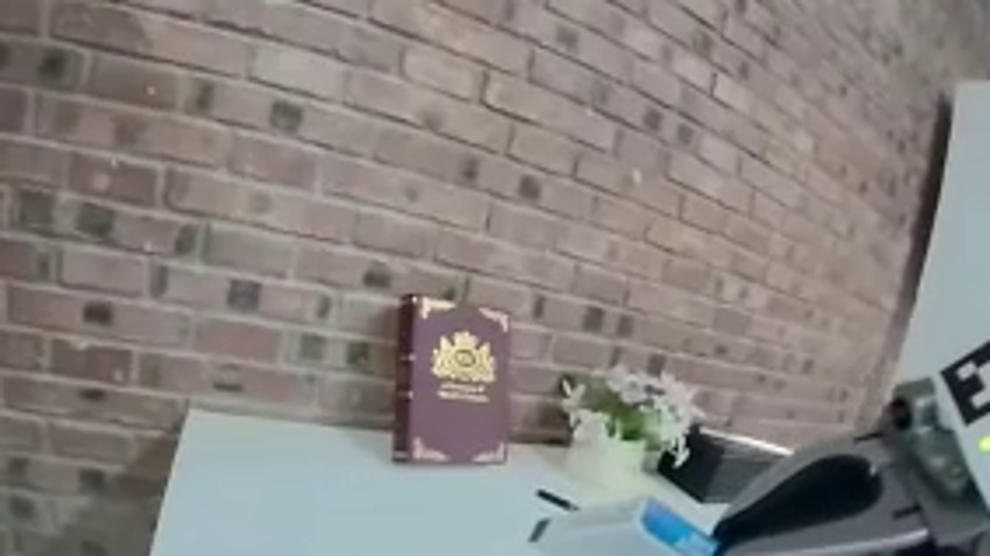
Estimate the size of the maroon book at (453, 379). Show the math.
Actual span ≈ 21.4 cm
Edges: (453, 302), (453, 463)
Span in the image = 463 − 302 = 161 px
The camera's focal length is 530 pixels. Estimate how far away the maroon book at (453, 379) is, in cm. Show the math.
Depth = focal length × actual span ÷ span in the image = 530 × 21.4 ÷ 161 = 70.4 cm
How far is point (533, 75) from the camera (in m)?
0.720
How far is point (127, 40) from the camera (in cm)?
53.4
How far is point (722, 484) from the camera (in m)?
0.750
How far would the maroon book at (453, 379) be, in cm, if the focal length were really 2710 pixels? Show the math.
Depth = focal length × actual span ÷ span in the image = 2710 × 21.4 ÷ 161 = 360.2 cm
